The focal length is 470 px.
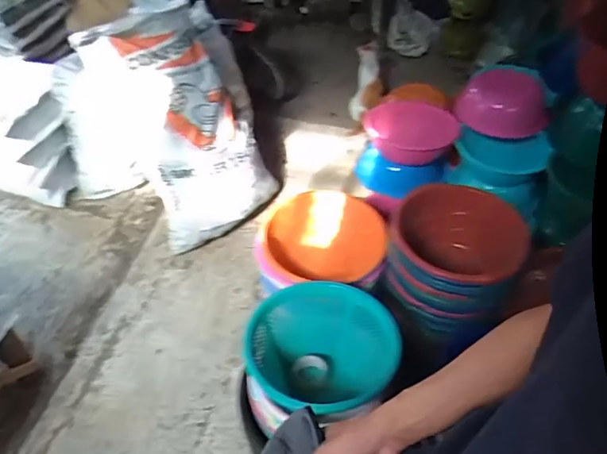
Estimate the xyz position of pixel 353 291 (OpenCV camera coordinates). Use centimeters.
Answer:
(12.4, 15.9, 116.7)

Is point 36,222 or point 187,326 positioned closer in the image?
point 187,326

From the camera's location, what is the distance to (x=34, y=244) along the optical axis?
189.6 centimetres

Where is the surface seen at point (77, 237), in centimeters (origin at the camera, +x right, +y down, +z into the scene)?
(-92.7, 4.4, 194.9)

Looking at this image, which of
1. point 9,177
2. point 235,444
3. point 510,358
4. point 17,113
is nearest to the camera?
point 510,358

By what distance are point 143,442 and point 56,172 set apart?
1.13m

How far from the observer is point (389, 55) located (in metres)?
2.48

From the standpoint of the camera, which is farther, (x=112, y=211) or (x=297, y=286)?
(x=112, y=211)

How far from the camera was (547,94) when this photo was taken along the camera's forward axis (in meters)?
1.71

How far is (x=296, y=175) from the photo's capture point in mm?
2064

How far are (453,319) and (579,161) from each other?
0.86 m

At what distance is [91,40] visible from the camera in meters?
1.44

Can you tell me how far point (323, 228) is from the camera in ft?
5.02

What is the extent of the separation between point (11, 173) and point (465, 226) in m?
1.73

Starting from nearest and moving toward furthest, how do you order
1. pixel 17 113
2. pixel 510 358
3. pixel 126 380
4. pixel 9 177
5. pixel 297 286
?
pixel 510 358
pixel 297 286
pixel 126 380
pixel 17 113
pixel 9 177

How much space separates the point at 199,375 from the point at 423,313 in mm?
774

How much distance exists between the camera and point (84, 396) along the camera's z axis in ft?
4.96

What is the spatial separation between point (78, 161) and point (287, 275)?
1148 mm

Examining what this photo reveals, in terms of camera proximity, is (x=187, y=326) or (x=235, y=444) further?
(x=187, y=326)

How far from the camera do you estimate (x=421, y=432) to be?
56.1cm

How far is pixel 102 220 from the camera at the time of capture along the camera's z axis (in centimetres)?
199.8

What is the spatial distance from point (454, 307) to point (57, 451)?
1.21 m

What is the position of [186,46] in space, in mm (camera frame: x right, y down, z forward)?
(-387, -597, 1568)
